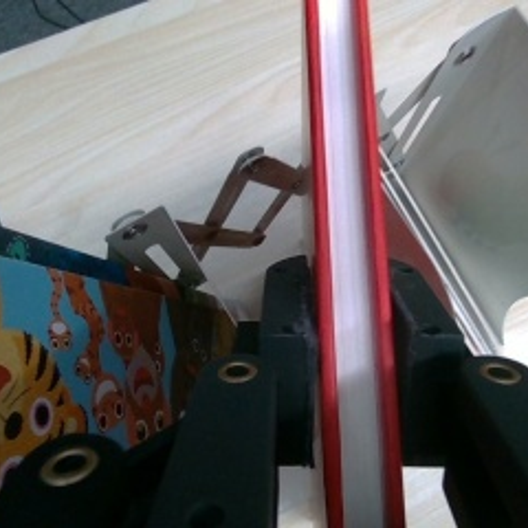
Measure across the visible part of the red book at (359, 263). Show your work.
True size: about 1.2 cm
Edge pixels: (316, 266), (386, 262)
Size in the image = sqrt((386 - 316)^2 + (266 - 262)^2) = 70 px
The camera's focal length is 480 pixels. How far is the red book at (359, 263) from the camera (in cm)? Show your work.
Depth = focal length * true size / size in the image = 480 * 1.2 / 70 = 8.2 cm
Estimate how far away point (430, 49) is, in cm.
37.1
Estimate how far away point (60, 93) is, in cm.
34.1
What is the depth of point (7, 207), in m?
0.32
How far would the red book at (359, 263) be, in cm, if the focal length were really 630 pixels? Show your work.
Depth = focal length * true size / size in the image = 630 * 1.2 / 70 = 10.8 cm
